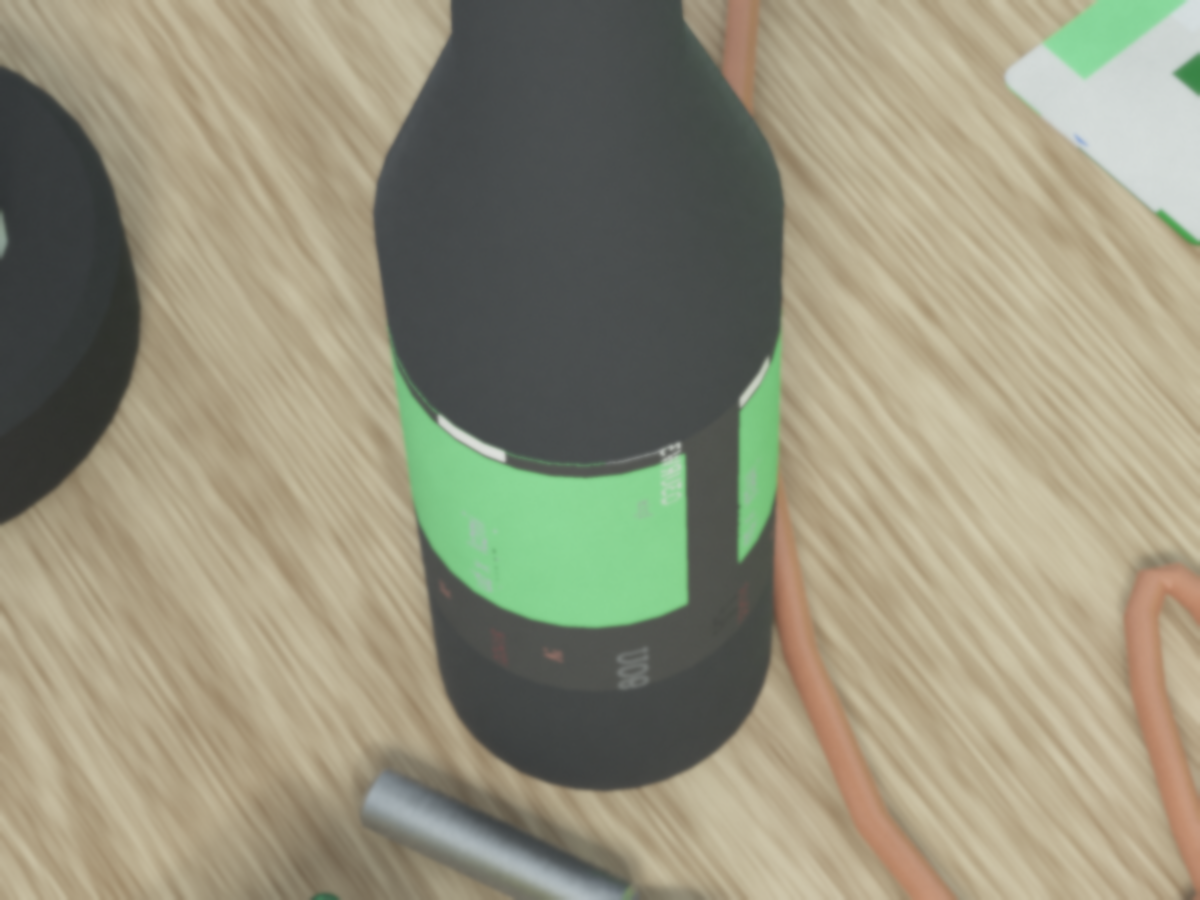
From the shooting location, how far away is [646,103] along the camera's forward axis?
48.5cm

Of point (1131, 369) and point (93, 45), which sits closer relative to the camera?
point (1131, 369)

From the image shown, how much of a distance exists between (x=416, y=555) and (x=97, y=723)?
0.212 feet

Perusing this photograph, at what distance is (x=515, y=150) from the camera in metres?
0.489

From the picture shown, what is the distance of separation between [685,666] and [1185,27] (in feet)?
0.626

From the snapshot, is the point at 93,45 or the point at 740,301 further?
the point at 93,45

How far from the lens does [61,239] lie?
0.651 meters

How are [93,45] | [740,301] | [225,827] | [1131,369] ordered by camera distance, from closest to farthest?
[740,301] → [225,827] → [1131,369] → [93,45]

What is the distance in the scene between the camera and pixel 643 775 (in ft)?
2.063

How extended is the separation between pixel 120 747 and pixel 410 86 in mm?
149

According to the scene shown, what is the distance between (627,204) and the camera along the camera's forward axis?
494 millimetres

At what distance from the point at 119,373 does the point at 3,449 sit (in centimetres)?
3.3

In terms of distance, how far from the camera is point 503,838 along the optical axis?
2.022ft

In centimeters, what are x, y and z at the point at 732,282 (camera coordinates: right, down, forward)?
(1.9, -2.4, 51.4)

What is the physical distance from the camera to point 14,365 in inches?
25.13

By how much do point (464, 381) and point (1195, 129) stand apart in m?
0.227

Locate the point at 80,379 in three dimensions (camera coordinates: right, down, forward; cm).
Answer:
(-9.3, -1.3, 64.7)

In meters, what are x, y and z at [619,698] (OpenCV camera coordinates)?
(0.003, 0.041, 0.601)

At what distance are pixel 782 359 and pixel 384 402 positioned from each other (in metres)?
0.074

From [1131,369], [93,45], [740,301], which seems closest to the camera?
[740,301]

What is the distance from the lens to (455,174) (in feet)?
1.636

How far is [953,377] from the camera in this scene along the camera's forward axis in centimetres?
67.3
